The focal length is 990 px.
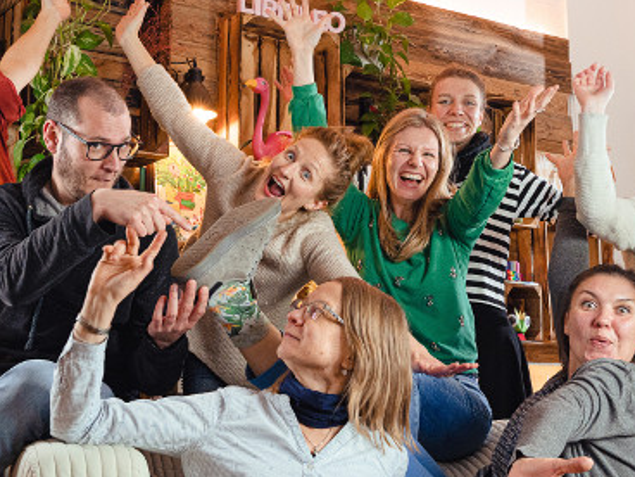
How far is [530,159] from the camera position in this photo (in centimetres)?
539

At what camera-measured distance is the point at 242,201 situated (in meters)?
2.53

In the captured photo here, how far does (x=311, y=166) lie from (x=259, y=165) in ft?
0.51

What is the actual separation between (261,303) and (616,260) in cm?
380

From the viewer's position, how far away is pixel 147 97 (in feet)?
9.07

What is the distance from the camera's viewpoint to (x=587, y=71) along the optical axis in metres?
2.76

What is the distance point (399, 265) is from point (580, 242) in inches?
20.9

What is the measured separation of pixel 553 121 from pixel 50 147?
4.03 metres

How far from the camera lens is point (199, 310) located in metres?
1.97

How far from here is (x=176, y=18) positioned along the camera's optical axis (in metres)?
4.22

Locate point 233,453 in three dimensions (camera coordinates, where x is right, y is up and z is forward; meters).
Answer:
(-0.15, -0.38, 1.75)

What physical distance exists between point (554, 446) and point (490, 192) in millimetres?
834

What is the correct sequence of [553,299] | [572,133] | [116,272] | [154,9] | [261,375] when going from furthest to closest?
[572,133] > [154,9] > [553,299] > [261,375] > [116,272]

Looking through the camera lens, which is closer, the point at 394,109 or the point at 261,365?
the point at 261,365

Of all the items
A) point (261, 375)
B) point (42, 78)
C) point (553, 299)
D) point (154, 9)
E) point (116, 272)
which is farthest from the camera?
point (154, 9)

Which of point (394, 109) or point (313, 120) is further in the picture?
point (394, 109)

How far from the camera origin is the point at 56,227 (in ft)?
6.07

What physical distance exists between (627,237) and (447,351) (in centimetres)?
63

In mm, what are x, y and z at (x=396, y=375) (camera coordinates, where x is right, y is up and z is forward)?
(149, -261, 1880)

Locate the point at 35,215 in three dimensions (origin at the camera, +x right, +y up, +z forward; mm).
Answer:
(-600, 50, 2104)

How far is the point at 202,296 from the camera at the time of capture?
195cm

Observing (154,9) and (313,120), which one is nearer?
(313,120)

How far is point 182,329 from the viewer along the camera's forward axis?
6.52 ft
